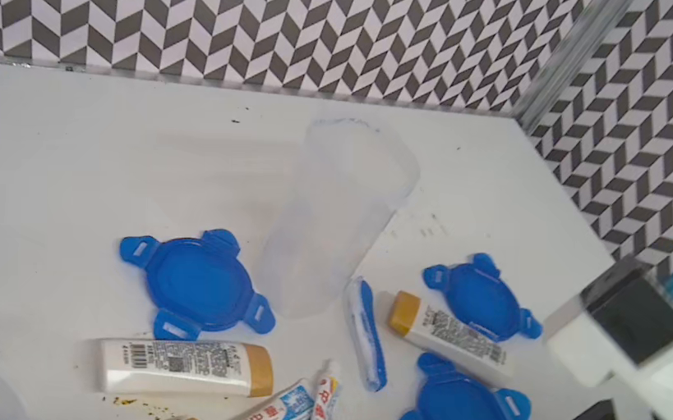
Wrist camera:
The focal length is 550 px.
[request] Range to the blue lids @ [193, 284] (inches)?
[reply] 16.8
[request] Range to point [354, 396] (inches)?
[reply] 17.1
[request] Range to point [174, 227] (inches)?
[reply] 18.6
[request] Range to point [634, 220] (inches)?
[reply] 32.1
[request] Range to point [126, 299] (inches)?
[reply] 15.8
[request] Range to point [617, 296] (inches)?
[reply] 8.9
